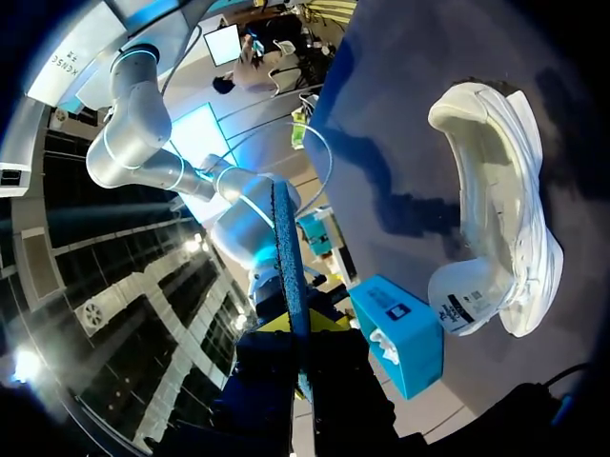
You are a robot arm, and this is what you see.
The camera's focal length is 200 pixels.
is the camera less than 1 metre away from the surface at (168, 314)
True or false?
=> false
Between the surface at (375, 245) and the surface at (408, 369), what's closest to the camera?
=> surface at (408, 369)
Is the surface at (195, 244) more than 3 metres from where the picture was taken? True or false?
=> true
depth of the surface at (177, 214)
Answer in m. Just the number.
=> 5.21
